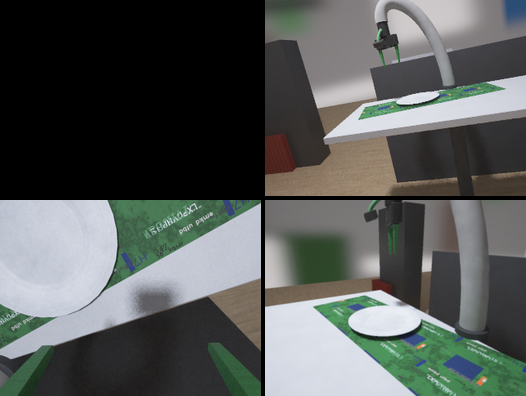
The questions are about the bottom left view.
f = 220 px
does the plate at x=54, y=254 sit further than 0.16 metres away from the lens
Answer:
yes
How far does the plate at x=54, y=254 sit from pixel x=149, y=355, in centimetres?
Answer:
around 65.3 centimetres
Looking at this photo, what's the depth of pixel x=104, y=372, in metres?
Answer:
around 0.870 metres
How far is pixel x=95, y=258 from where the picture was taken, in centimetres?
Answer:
around 30.0 centimetres
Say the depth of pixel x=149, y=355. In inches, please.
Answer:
around 33.9 inches
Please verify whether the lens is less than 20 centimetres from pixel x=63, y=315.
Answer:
no
